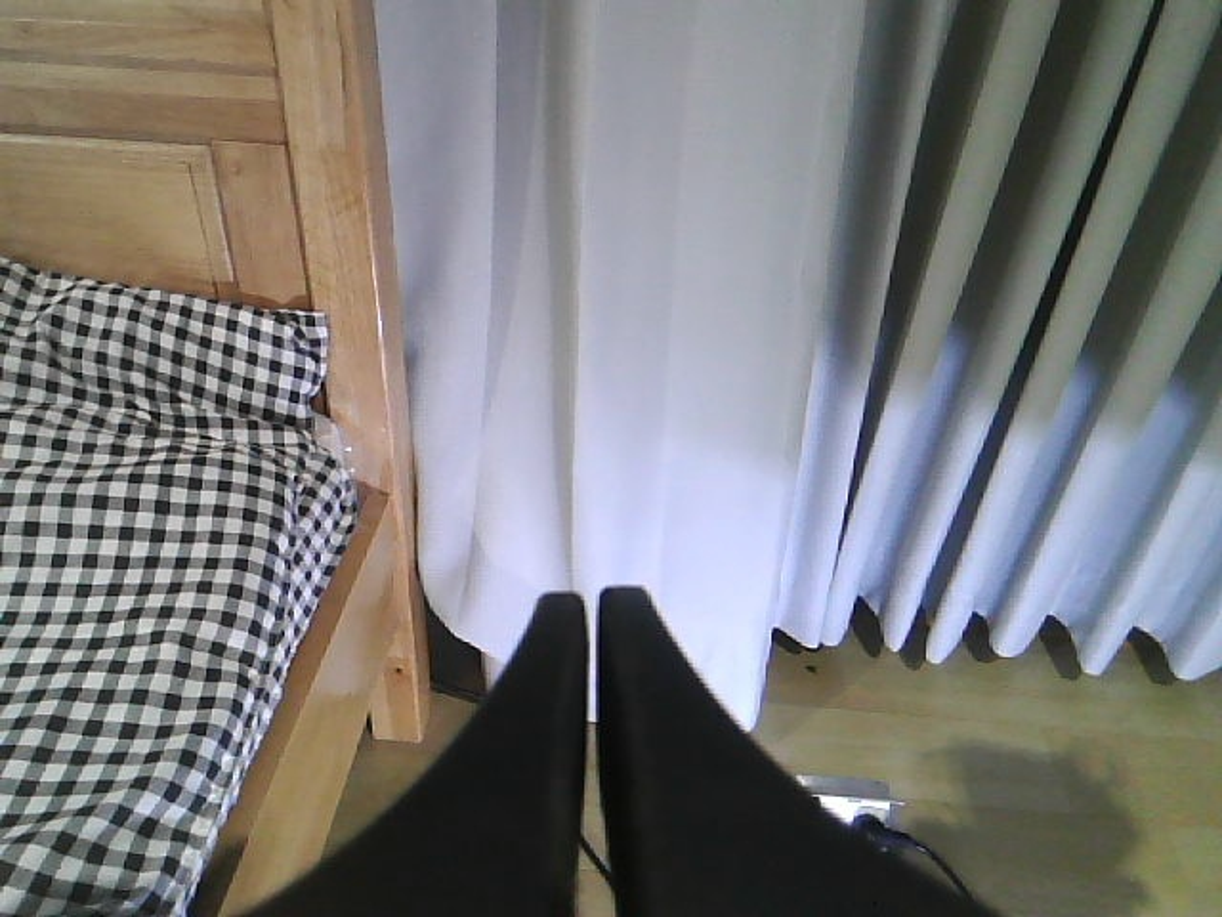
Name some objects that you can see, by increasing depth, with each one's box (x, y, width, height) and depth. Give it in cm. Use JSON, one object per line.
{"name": "black white checkered bedding", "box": [0, 258, 355, 657], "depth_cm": 69.6}
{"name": "wooden bed frame", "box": [0, 0, 428, 913], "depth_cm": 78.0}
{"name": "white curtain", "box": [376, 0, 846, 724], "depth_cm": 91.5}

